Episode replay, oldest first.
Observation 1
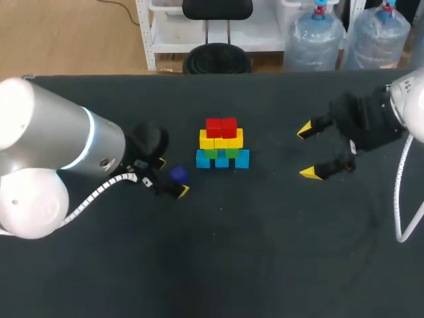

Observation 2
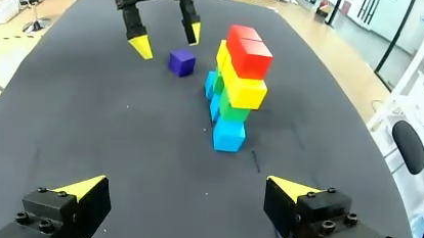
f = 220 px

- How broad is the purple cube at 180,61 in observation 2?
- 4.3 centimeters.
